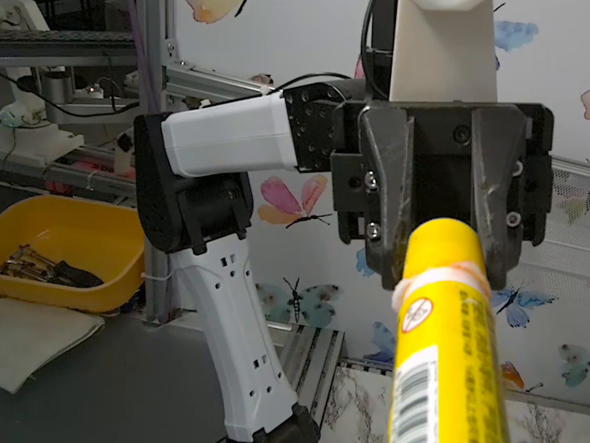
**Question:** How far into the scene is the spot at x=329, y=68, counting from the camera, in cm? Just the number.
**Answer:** 67.9

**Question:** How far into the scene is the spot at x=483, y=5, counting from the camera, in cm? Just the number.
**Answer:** 16.0

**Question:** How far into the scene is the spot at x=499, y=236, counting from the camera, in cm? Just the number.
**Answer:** 16.5

